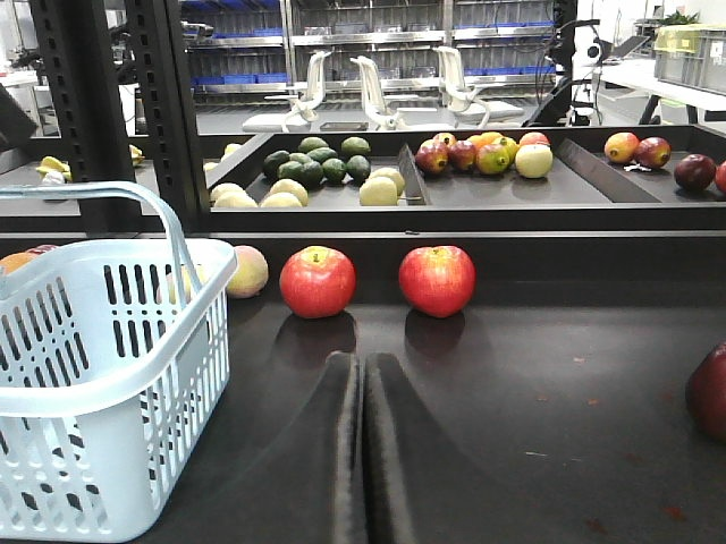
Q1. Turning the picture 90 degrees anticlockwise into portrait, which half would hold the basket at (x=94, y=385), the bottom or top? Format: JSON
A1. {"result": "bottom"}

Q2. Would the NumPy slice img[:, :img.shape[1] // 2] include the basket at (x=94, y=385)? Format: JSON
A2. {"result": "yes"}

